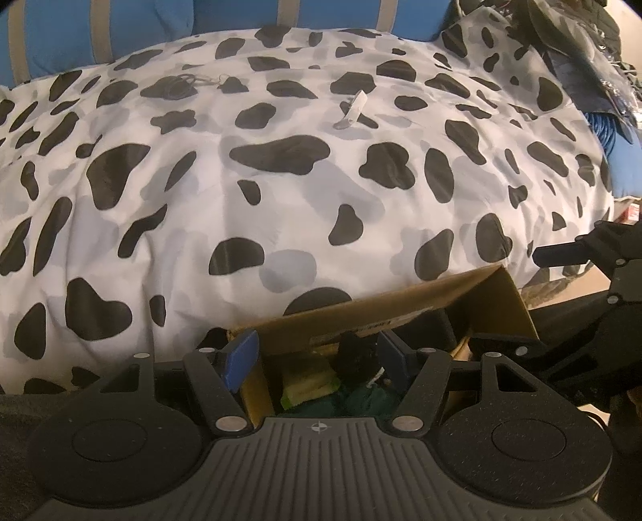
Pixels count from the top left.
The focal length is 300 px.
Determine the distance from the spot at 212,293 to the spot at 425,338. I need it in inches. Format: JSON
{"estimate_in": 8.1}
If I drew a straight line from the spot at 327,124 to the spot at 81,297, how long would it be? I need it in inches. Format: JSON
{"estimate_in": 13.0}
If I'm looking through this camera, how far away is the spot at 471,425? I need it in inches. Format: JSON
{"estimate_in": 2.1}
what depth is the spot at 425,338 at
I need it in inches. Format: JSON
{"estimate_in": 11.0}
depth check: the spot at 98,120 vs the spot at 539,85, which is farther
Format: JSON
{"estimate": "spot at 539,85"}
